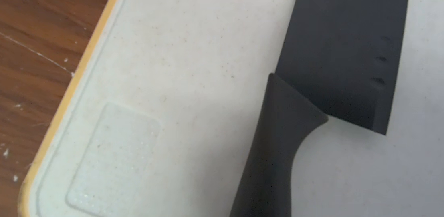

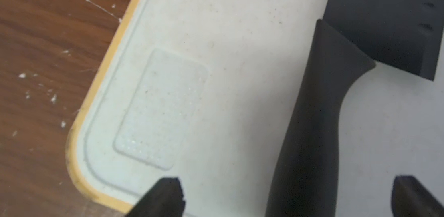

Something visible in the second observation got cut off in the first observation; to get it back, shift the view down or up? down
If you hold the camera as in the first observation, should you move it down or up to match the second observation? down
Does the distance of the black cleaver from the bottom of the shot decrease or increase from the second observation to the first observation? decrease
